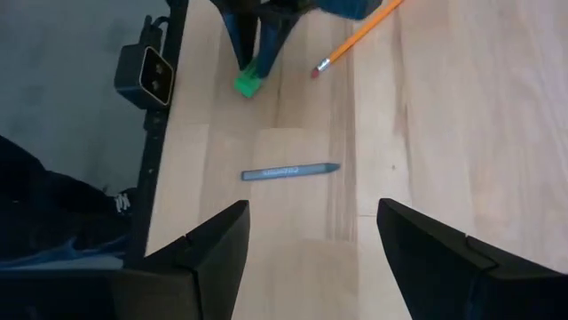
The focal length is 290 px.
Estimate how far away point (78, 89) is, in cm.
132.5
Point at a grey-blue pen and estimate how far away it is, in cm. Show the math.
Position in the image: (320, 168)
Endpoints: (241, 176), (339, 167)
Apparent size = √((339 - 241)² + (176 - 167)²) = 98 px
Physical size ≈ 8.8 cm
Depth = focal length · physical size / apparent size = 290 · 8.8 / 98 = 26.0 cm
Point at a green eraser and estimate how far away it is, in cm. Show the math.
Position in the image: (247, 83)
Endpoints: (241, 71), (259, 86)
Apparent size = √((259 - 241)² + (86 - 71)²) = 23 px
Physical size ≈ 2.1 cm
Depth = focal length · physical size / apparent size = 290 · 2.1 / 23 = 26.5 cm
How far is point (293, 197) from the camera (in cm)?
25.3
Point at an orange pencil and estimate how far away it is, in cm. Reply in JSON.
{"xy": [326, 62], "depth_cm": 27.8}
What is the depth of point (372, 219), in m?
0.24
